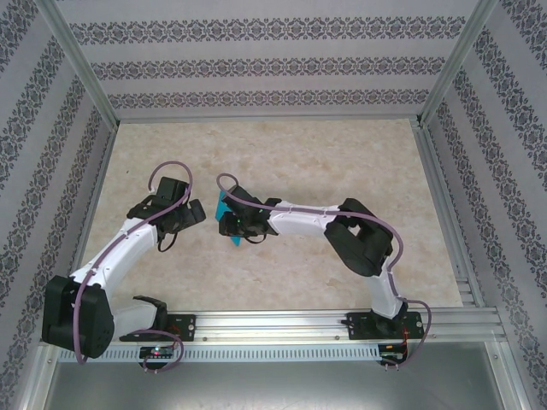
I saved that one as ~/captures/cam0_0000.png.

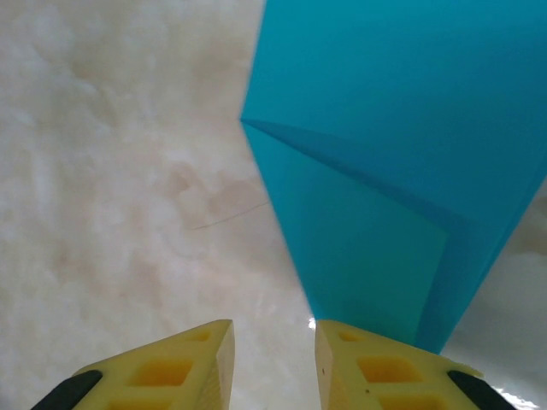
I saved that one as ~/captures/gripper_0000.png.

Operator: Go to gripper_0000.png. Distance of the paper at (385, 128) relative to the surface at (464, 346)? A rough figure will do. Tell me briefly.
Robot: Roughly 7 centimetres in a straight line.
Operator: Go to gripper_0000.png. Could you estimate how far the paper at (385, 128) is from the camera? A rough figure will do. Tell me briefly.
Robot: Approximately 10 centimetres.
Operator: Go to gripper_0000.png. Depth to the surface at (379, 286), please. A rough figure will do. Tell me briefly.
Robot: Maybe 10 centimetres.
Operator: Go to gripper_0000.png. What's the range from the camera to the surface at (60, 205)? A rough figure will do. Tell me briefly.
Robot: Estimated at 20 centimetres.
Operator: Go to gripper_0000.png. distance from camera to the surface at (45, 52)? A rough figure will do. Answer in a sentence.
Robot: The depth is 19 centimetres.
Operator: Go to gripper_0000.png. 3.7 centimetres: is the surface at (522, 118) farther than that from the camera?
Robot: Yes.
